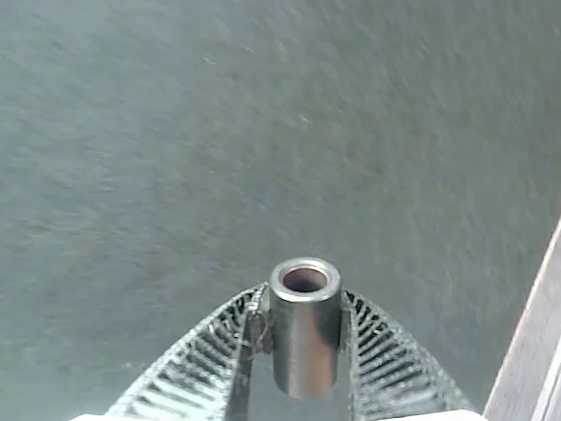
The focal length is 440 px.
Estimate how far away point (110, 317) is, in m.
0.165
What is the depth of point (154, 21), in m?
0.203
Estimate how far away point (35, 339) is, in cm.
15.6
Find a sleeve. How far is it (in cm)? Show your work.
Location: (307, 334)
Edge pixels: (270, 328), (340, 328)
Size in pixels = 340 - 270 = 70 px
Real size ~ 1.9 cm
Distance from the camera = focal length * real size / size in pixels = 440 * 1.9 / 70 = 11.9 cm
